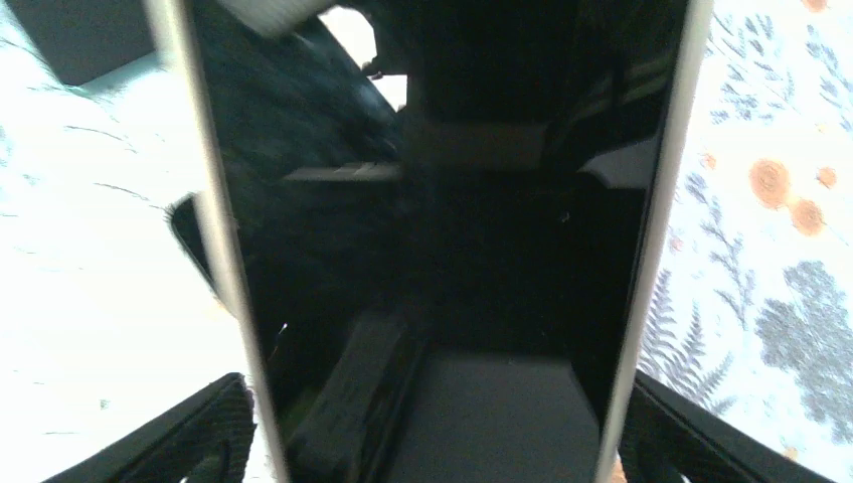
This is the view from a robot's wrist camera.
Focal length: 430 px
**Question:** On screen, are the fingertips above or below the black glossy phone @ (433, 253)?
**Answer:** Below.

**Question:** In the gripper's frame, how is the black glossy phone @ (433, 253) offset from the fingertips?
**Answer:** 0.1 cm to the left, 3.1 cm up and 1.1 cm forward.

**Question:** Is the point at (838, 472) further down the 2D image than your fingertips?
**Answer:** Yes.

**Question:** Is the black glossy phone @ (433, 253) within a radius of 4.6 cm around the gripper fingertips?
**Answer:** Yes.

